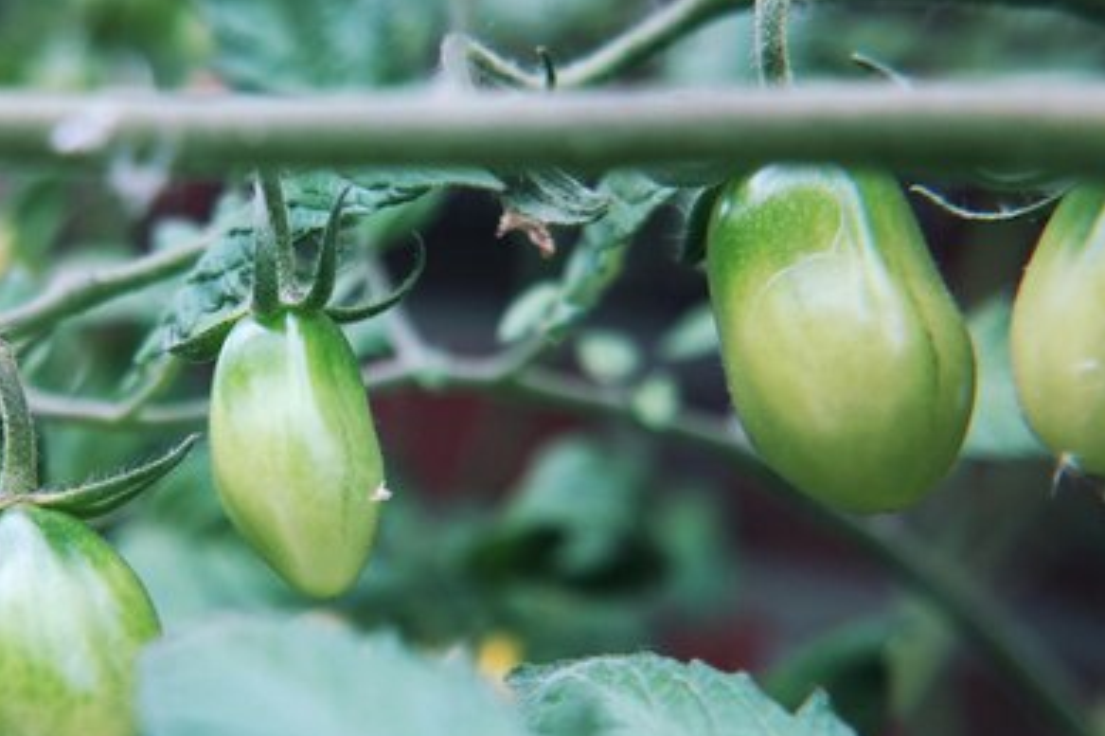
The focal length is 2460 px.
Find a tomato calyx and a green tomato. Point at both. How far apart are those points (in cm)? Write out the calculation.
Tomato calyx: pixel (12, 490), depth ≈ 29.3 cm
Green tomato: pixel (839, 336), depth ≈ 27.6 cm
Offset in the image plane ≈ 9.6 cm
Depth offset = 29.3 − 27.6 = 1.7 cm
Straight-line distance = √(offset in the image plane² + depth offset²) = √(9.6² + 1.7²) = 9.7 cm
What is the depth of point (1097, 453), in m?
0.279
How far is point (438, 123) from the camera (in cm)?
24.0
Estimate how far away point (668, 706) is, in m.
0.283
